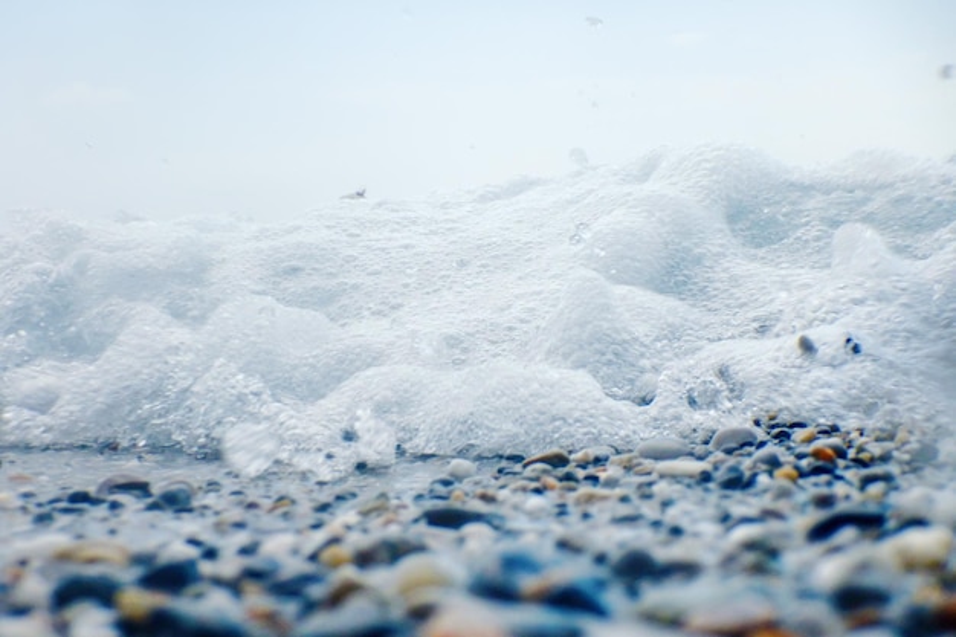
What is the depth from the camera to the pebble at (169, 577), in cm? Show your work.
Edge pixels: (139, 583), (198, 572)
True size across the line of sight ~ 2.9 cm
Apparent size = sqrt((198 - 139)**2 + (583 - 572)**2) = 60 px
Focal length ~ 1660 px
Depth = focal length * true size / apparent size = 1660 * 2.9 / 60 = 80.2 cm
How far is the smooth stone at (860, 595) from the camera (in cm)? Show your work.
Edge pixels: (831, 600), (888, 591)
True size across the line of sight ~ 2.7 cm
Apparent size = sqrt((888 - 831)**2 + (600 - 591)**2) = 58 px
Depth = focal length * true size / apparent size = 1660 * 2.7 / 58 = 77.3 cm
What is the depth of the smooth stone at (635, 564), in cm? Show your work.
Edge pixels: (612, 565), (658, 565)
True size across the line of sight ~ 2.3 cm
Apparent size = 658 - 612 = 46 px
Depth = focal length * true size / apparent size = 1660 * 2.3 / 46 = 83.0 cm
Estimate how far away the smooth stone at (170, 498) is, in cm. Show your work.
Edge pixels: (147, 504), (191, 508)
True size across the line of sight ~ 2.6 cm
Apparent size = sqrt((191 - 147)**2 + (508 - 504)**2) = 44 px
Depth = focal length * true size / apparent size = 1660 * 2.6 / 44 = 98.1 cm
